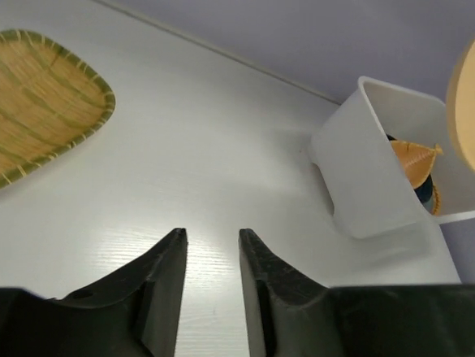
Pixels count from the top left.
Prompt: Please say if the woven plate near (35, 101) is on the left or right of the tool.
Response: Left.

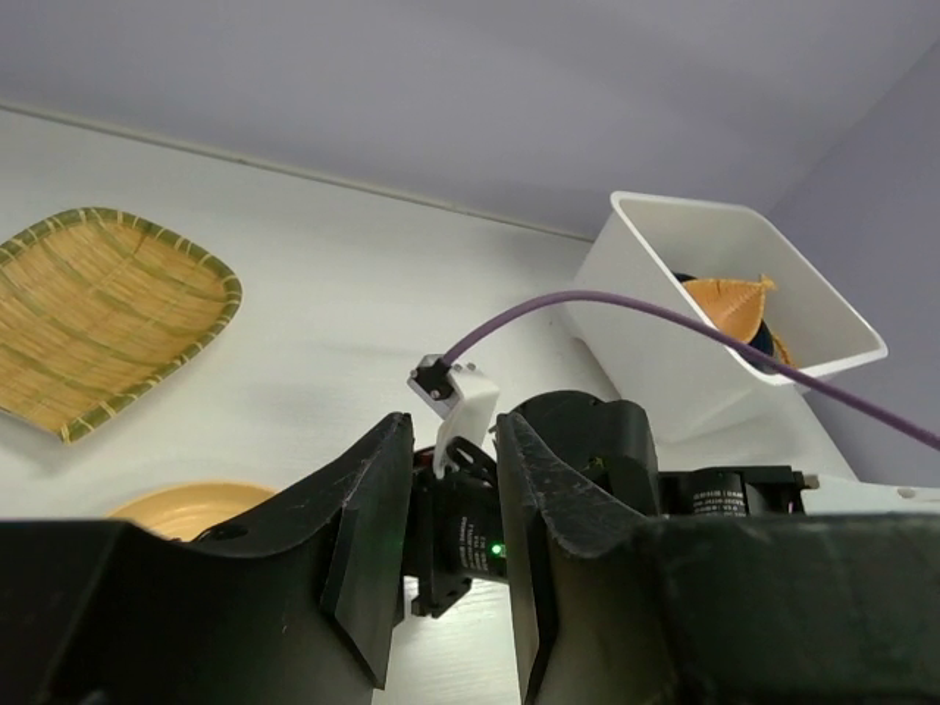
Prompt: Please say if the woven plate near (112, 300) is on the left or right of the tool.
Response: Left.

